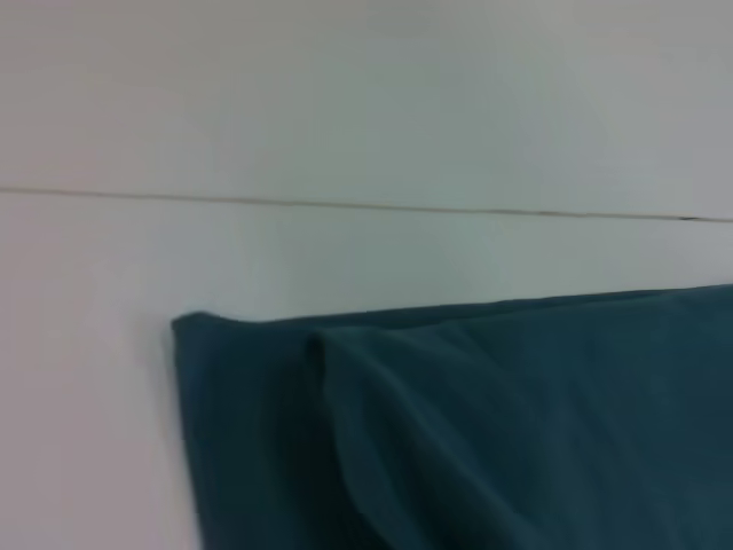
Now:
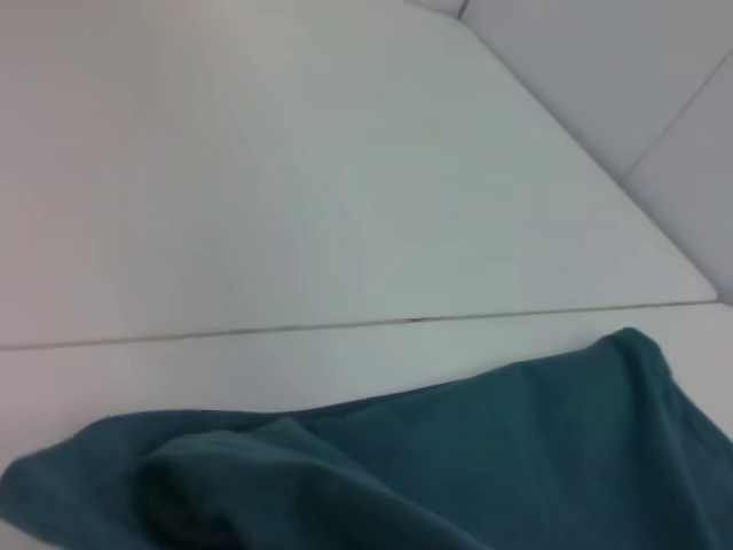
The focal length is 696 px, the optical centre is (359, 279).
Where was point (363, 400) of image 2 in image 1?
[640, 291]
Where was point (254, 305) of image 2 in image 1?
[519, 185]
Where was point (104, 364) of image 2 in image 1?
[389, 226]
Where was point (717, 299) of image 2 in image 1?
out of view
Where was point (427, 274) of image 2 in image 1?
[691, 172]
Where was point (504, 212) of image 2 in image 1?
out of view
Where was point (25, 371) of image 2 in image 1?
[321, 224]
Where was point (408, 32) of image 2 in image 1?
out of view
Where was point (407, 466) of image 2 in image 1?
[694, 363]
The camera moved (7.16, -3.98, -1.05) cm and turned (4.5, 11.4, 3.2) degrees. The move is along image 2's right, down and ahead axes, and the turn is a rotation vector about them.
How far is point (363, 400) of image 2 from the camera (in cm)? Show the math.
Match in image 1: (640, 291)
Lens distortion: small
Without the rotation = (640, 291) rotated by (-4.5, -11.4, -3.2) degrees = (491, 333)
Parallax in x = 491 - 363 = 128 px
Pixels from centre = 491 - 359 = 132 px
Depth = (focal length * move right - pixels from centre * move ahead) / parallax = (696 * 7.16 - 132 * (-1.05)) / 128 = (4983.36 - (-138.6)) / 128 = 5121.96 / 128 = 40.0 cm
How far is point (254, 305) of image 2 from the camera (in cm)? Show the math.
Match in image 1: (519, 185)
Lens distortion: small
Without the rotation = (519, 185) rotated by (-4.5, -11.4, -3.2) degrees = (373, 237)
Parallax in x = 373 - 254 = 119 px
Pixels from centre = 373 - 359 = 14 px
Depth = (focal length * move right - pixels from centre * move ahead) / parallax = (696 * 7.16 - 14 * (-1.05)) / 119 = (4983.36 - (-14.7)) / 119 = 4998.06 / 119 = 42.0 cm
